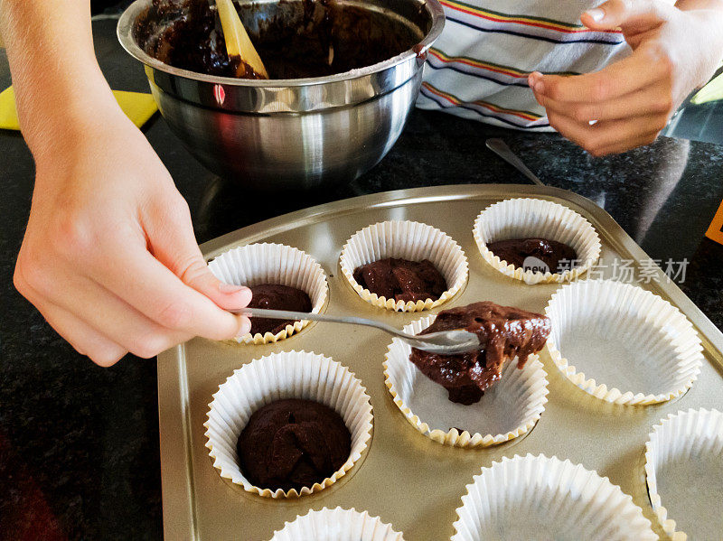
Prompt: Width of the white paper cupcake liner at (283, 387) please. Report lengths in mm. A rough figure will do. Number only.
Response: 73

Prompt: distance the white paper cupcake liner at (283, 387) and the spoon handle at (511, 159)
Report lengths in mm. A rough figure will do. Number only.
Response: 212

